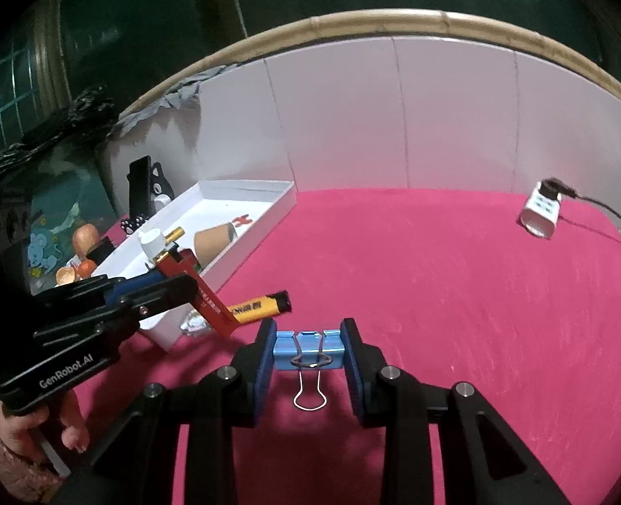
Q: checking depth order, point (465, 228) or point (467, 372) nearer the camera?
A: Point (467, 372).
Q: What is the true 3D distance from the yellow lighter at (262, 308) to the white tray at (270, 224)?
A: 0.148 m.
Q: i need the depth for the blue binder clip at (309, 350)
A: 0.105 m.
